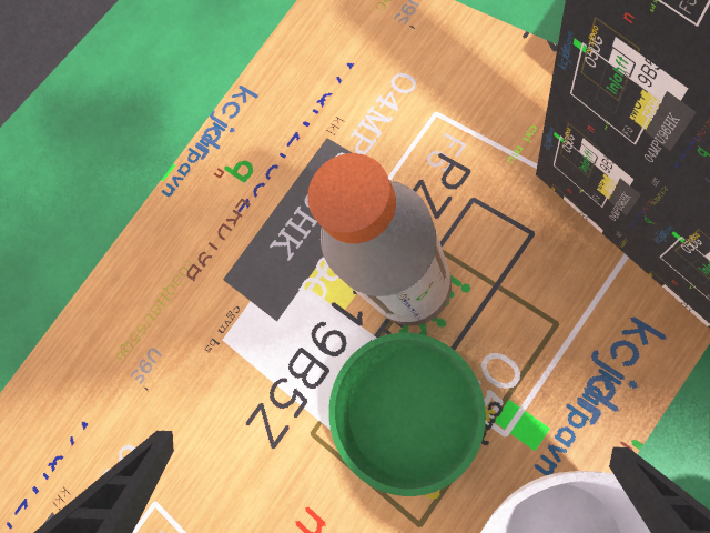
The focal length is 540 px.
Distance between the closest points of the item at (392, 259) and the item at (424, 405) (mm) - 7 mm
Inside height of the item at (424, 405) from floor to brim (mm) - 20 mm
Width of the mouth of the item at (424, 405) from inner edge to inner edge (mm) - 79 mm
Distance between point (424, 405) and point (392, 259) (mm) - 130 mm
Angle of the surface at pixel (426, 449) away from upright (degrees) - 90°
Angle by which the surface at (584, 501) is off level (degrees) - 0°
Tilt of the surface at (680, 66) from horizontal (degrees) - 90°
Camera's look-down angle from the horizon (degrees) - 70°
